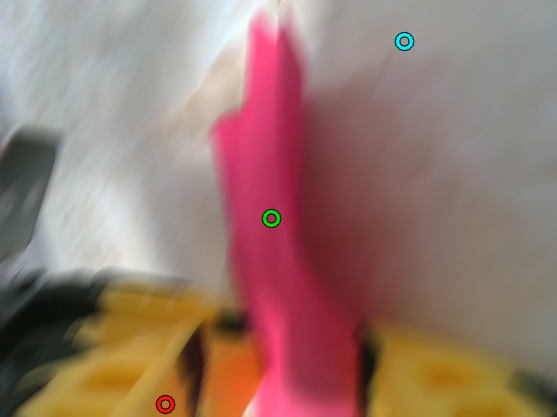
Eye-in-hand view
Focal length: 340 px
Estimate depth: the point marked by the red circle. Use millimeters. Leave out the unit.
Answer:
67
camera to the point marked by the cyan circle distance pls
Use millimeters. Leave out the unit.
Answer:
76
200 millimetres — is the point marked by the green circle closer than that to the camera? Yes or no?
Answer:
Yes.
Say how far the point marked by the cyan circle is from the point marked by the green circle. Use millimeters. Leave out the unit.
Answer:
60
